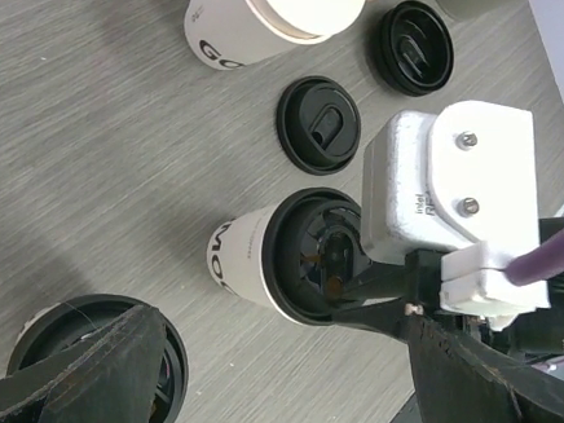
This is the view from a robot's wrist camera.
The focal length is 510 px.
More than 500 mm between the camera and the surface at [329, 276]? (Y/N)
N
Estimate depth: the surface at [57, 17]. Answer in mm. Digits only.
359
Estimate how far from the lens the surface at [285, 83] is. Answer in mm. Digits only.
457
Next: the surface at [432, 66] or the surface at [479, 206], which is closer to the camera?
surface at [479, 206]
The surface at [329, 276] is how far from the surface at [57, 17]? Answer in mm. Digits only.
255
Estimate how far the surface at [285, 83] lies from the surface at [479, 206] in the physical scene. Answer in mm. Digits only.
344
